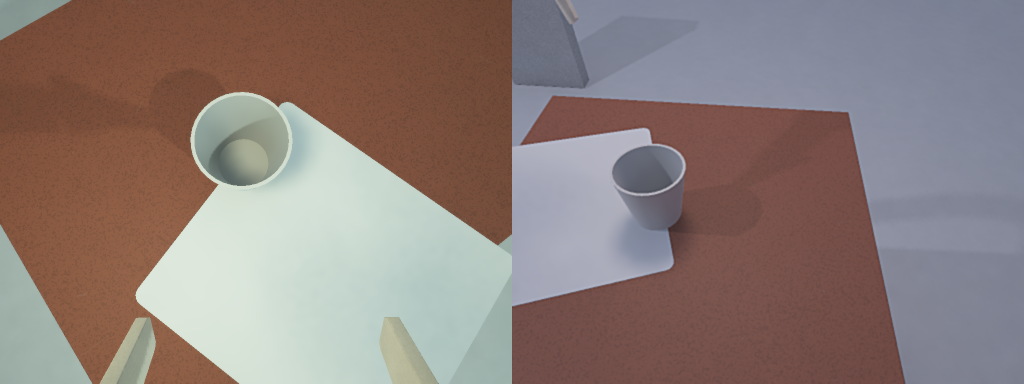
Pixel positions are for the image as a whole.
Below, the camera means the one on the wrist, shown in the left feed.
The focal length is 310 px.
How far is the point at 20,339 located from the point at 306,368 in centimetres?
103.9

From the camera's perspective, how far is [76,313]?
0.310 meters

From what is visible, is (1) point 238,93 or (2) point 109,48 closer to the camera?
(1) point 238,93

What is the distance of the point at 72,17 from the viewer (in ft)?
1.196

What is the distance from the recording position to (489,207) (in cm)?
33.7

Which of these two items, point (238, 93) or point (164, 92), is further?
point (164, 92)

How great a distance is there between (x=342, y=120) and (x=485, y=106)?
165 millimetres

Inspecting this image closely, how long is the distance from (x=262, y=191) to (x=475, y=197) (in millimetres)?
230

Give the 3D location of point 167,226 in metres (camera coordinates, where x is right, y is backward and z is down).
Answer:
(-0.092, -0.326, 0.036)

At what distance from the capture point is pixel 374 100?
355mm

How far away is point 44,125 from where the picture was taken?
34.2 cm

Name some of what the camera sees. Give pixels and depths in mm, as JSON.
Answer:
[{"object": "cup", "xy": [241, 141], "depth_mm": 338}]

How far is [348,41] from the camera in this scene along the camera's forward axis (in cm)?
36.6

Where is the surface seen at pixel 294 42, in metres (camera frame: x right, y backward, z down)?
(0.045, -0.365, -0.174)

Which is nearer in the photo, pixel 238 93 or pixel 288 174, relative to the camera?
pixel 238 93

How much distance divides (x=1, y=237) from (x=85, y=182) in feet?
3.063

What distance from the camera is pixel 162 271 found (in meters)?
0.318

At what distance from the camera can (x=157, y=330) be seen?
1.015 feet
